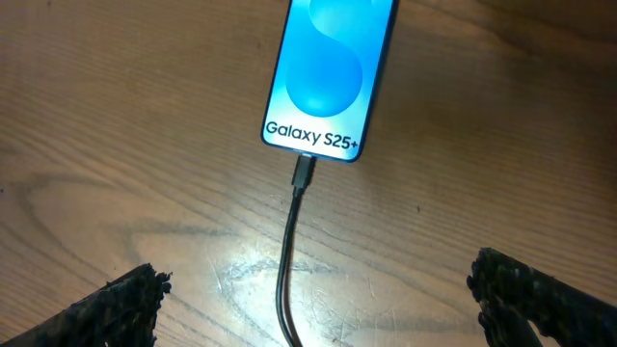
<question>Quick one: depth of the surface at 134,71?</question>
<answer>261 millimetres</answer>
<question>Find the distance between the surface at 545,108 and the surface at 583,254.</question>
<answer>98 millimetres</answer>
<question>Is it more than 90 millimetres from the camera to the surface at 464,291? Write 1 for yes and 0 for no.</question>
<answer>1</answer>
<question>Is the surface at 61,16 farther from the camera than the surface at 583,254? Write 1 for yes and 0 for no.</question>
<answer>1</answer>
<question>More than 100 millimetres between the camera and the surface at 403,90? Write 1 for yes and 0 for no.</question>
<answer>1</answer>
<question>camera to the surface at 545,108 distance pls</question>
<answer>205 millimetres</answer>
